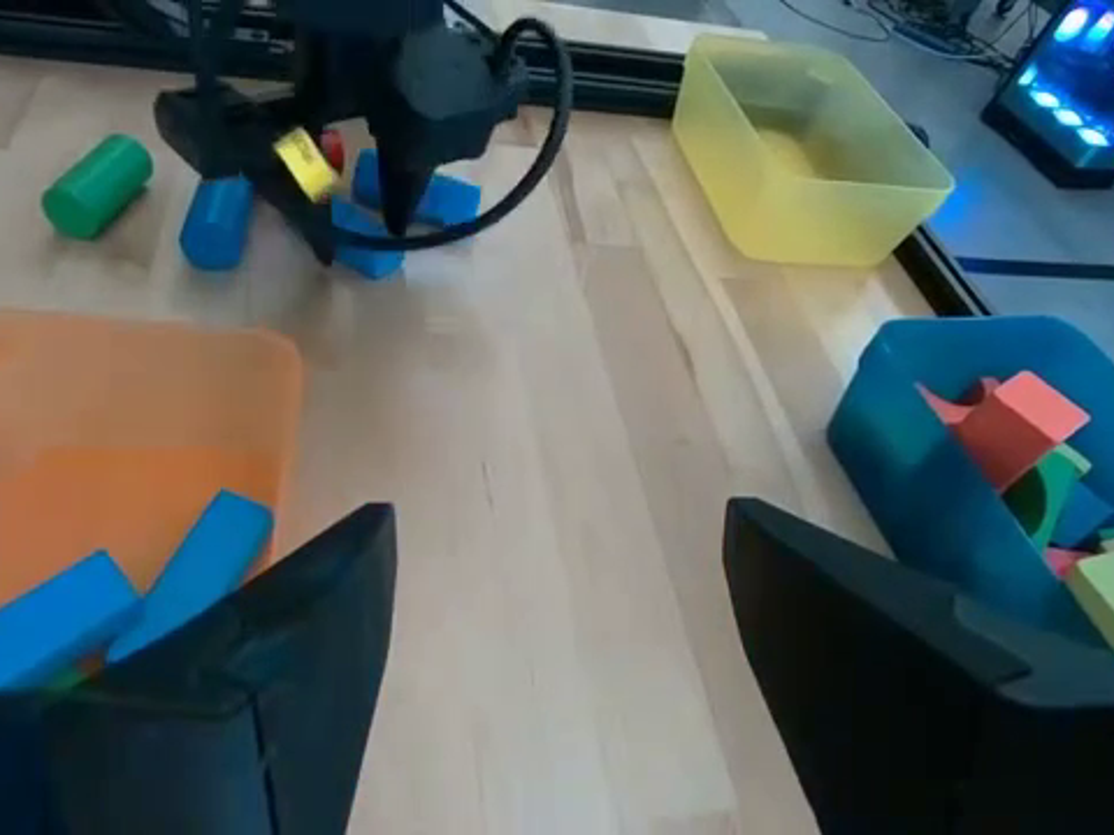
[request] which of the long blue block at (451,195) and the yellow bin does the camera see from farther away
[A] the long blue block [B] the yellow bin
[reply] B
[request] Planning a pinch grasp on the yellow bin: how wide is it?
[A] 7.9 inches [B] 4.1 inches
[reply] A
